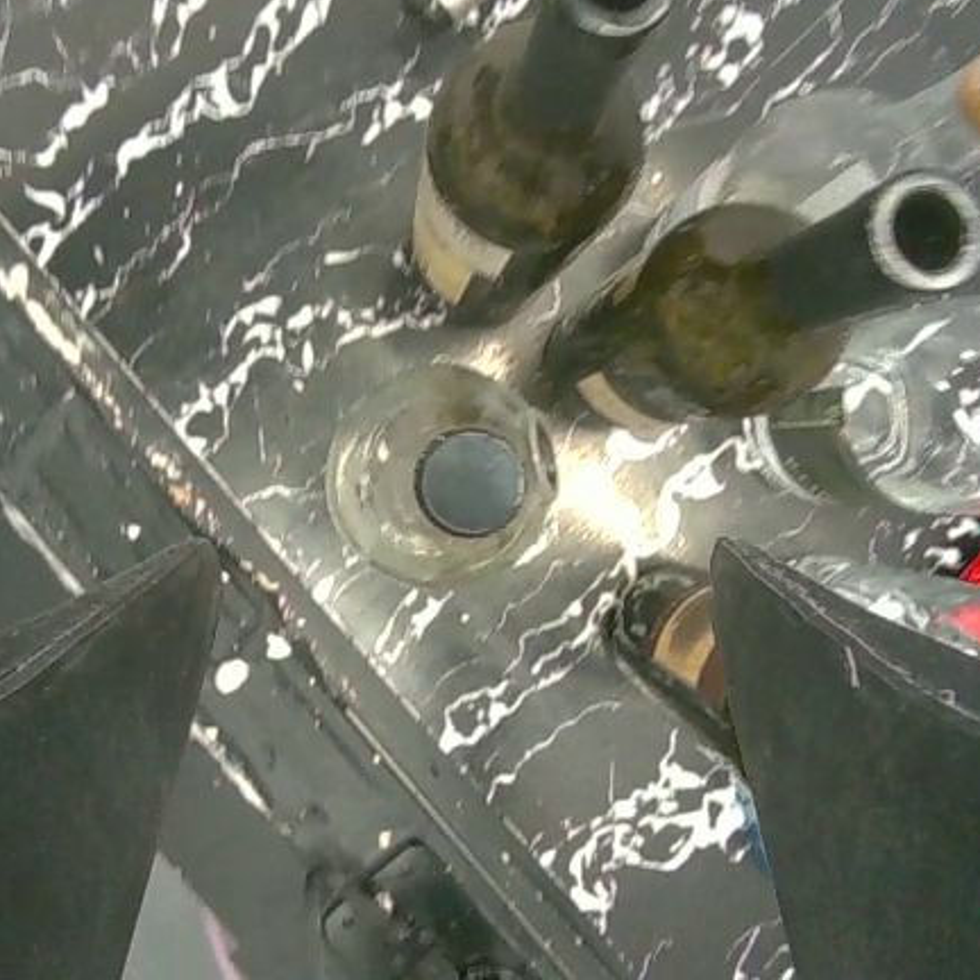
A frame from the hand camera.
If air were blown at the wine bottle at column 729, row 323 from the outside inward toward the photo's middle, which way would the wine bottle at column 729, row 323 be pushed, left or right?
1) right
2) left
2
Once the image is turned upside down by a half-turn rotation, is the wine bottle at column 729, row 323 on the left or right of the black cap at column 472, row 470?
1) right
2) left
2
